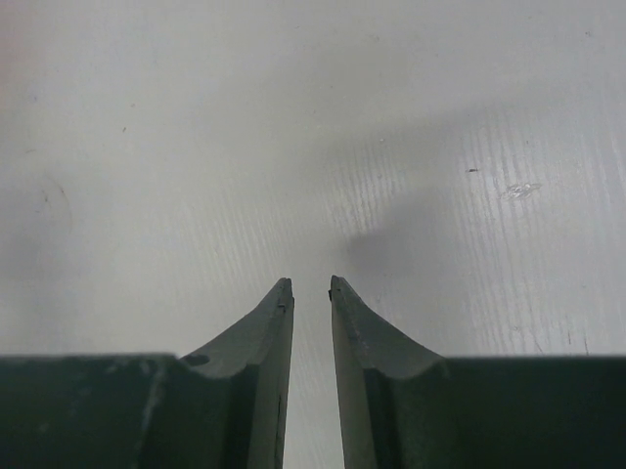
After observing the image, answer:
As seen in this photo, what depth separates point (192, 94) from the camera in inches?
9.48

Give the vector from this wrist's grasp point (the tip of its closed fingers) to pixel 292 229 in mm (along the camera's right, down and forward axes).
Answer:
(-12, -24, 84)

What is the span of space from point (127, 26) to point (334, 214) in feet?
0.611

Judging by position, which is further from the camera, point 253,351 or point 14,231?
point 14,231

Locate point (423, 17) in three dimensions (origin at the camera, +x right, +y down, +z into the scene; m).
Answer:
(0.059, -0.120, 0.202)

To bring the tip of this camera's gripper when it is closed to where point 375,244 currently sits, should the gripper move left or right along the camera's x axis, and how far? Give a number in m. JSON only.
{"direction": "right", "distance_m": 0.037}

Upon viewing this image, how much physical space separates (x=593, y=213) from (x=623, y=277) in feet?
0.118

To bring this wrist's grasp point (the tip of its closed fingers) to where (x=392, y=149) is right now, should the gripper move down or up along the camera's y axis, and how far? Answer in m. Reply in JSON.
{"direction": "up", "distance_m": 0.068}

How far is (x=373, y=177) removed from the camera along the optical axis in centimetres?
21.7

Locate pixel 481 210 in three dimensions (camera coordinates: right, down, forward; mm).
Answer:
(91, -15, 204)

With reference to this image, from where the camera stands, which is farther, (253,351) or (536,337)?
(536,337)

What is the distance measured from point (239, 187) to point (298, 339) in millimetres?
104

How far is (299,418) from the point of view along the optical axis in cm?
24.4

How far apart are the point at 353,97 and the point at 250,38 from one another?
74mm

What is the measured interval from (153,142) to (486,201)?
0.693 ft

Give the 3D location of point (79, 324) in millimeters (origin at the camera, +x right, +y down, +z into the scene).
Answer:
(-178, 65, 284)

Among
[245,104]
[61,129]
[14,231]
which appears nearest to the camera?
[245,104]

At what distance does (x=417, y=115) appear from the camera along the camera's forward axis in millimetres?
208

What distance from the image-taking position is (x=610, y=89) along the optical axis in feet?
0.604

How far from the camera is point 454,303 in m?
0.212

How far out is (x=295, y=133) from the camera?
0.742 feet

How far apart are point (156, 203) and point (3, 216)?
0.140 m

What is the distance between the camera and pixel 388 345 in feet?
0.265

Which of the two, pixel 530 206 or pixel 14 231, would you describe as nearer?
pixel 530 206

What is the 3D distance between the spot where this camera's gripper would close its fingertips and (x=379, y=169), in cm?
9.6

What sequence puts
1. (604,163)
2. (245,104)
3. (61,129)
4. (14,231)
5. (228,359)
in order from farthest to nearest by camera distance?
(14,231)
(61,129)
(245,104)
(604,163)
(228,359)

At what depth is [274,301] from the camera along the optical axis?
0.370 ft
